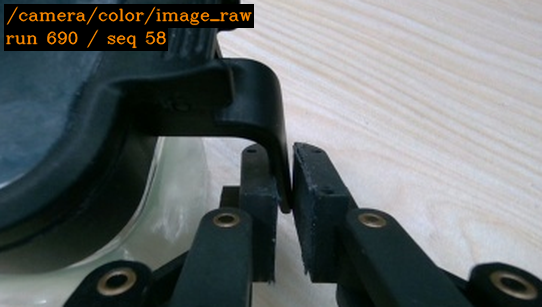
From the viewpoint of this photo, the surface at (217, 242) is 6.3 centimeters away.
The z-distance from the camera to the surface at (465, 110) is 16.3 centimeters.
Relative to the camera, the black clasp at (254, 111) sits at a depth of 6.9 centimeters.
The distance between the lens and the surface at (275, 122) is 7.3 centimeters.
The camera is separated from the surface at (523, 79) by 17.6 centimeters.
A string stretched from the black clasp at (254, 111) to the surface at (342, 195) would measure 2.8 centimeters.
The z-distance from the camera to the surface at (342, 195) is 7.5 centimeters.
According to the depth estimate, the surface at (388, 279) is 5.4 centimeters from the camera.
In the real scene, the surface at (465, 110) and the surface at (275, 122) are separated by 13.1 centimeters, point to point.
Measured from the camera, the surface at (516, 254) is 12.6 centimeters away.
